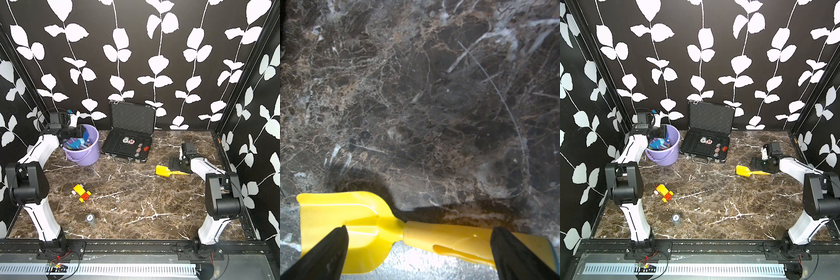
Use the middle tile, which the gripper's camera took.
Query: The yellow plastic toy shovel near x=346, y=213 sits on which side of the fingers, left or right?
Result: Left.
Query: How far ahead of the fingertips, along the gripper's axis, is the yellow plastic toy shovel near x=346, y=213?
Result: 4.0 cm.
